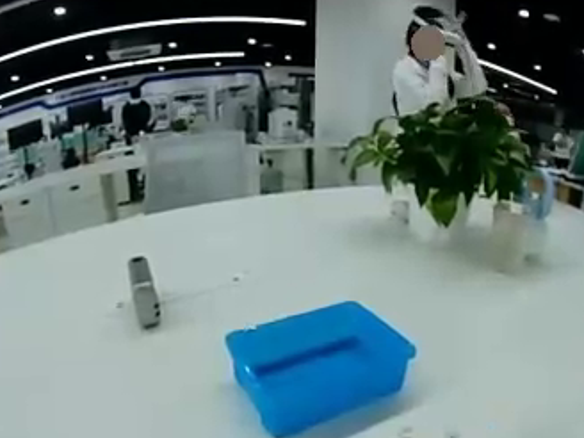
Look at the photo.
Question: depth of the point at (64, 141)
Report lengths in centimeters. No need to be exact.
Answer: About 445 cm

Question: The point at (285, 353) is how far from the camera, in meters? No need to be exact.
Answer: About 0.41 m

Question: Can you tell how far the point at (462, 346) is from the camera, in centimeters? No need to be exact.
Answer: About 44 cm

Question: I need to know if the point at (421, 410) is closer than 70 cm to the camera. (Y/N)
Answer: Y

